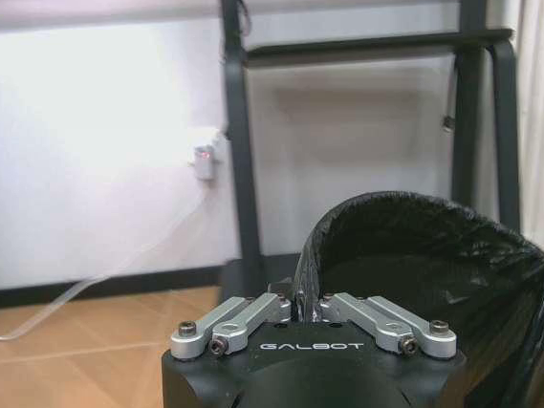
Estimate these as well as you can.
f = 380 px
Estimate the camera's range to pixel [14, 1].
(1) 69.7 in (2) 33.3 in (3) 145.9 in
(2)
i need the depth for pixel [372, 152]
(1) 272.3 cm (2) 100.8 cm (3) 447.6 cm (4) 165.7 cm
(2)
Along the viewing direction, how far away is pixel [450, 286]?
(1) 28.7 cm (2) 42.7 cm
(1)
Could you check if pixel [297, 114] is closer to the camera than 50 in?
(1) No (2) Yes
(2)
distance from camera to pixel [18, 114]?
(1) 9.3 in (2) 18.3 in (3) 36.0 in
(3)
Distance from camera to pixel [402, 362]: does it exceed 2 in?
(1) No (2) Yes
(2)
